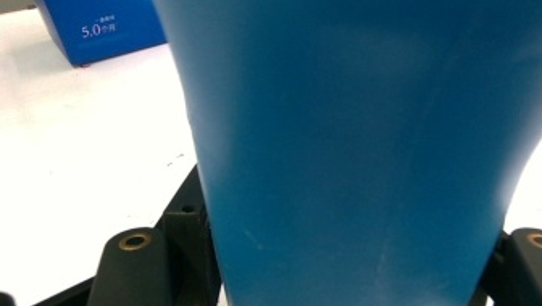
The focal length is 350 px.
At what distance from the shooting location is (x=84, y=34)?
334 mm

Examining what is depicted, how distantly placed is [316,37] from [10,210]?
0.787ft

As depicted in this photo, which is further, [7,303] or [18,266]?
[18,266]

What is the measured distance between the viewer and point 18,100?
1.006ft

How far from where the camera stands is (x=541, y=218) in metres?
0.195

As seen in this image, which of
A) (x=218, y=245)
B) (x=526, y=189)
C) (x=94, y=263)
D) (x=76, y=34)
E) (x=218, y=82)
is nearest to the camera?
(x=218, y=82)

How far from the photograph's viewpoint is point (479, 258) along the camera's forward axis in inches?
2.58

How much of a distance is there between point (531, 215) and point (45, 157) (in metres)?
0.314

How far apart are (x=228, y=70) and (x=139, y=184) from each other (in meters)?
0.199

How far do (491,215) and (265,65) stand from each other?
4.5 centimetres

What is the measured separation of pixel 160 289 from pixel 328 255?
0.029 meters

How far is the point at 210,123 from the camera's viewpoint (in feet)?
0.171

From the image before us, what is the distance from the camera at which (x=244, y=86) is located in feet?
0.147

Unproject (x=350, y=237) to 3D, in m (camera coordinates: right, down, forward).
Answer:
(0.013, 0.013, 0.055)

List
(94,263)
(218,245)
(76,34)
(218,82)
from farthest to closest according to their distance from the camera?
(76,34) → (94,263) → (218,245) → (218,82)

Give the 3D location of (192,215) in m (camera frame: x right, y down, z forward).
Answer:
(-0.017, 0.014, 0.078)

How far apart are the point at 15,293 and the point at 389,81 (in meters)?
0.205

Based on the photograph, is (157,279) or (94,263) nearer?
(157,279)

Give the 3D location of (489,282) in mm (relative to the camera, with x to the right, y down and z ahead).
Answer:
(48, 28, 74)

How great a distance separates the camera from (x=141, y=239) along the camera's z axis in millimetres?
75

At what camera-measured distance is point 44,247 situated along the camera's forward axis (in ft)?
0.628

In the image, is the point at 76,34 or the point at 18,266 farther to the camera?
the point at 76,34

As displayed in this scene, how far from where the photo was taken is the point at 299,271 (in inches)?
2.41
